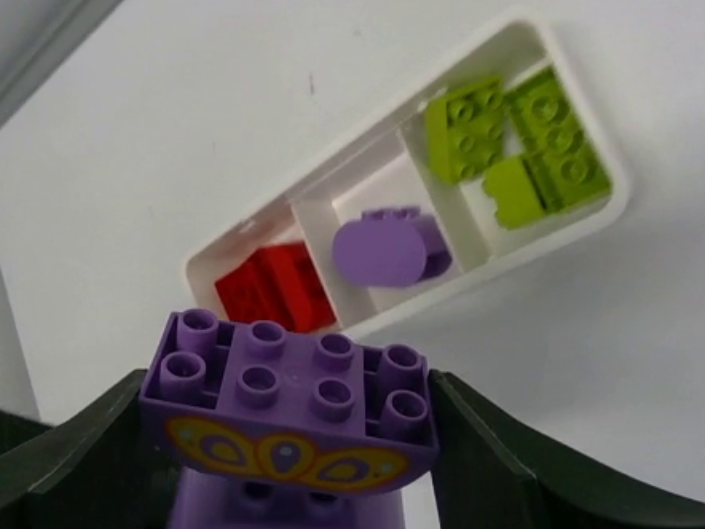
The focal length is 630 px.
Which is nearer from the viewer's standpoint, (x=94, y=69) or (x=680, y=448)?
(x=680, y=448)

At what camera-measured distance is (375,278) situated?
355mm

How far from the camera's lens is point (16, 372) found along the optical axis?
0.822 m

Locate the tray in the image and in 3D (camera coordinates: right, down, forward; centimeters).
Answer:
[485,270], at (6.0, 0.3, 28.9)

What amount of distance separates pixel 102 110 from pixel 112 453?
20.75 inches

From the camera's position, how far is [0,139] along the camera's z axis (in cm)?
70.0

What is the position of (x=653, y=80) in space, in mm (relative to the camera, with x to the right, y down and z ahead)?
(133, -82, 292)

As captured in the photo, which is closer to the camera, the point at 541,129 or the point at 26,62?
the point at 541,129

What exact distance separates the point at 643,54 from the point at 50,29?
0.552 m

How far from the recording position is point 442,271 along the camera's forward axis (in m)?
0.360

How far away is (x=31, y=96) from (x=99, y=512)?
66.6 cm

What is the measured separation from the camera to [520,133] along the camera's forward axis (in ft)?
1.000

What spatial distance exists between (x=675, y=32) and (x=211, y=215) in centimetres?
32.9

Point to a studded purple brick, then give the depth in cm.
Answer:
(291, 397), 12.6 cm

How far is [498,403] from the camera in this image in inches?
14.14

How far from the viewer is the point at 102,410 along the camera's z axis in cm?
10.8

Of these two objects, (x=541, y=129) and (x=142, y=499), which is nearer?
(x=142, y=499)

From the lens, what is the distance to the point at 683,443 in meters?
0.303

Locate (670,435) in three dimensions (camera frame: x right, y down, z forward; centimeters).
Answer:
(15.1, 8.2, 30.6)
